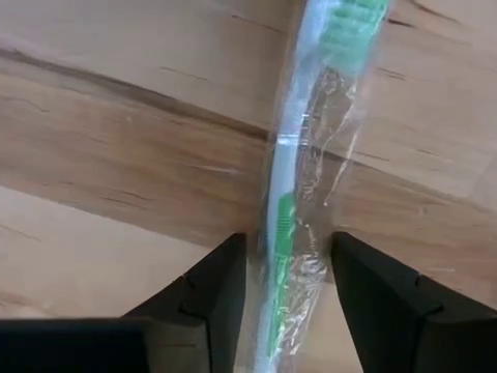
alignment offset from the gripper's centerline to the green toothbrush = right: 0.8 centimeters; up: 6.4 centimeters
